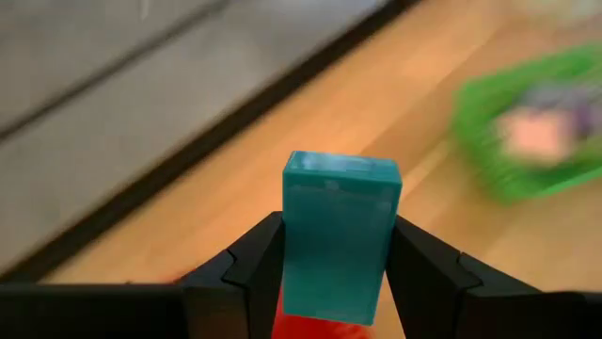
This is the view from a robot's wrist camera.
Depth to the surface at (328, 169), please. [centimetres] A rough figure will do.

9 cm.

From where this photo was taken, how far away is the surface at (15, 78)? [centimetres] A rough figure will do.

The surface at (15, 78) sits about 148 cm away.

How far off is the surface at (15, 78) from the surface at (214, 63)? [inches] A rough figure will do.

That's roughly 38 in.

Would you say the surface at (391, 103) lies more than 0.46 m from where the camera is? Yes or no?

No

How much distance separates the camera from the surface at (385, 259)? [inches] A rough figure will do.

Estimated at 4 in.

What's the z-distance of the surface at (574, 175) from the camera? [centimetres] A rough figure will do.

I'd estimate 23 cm.

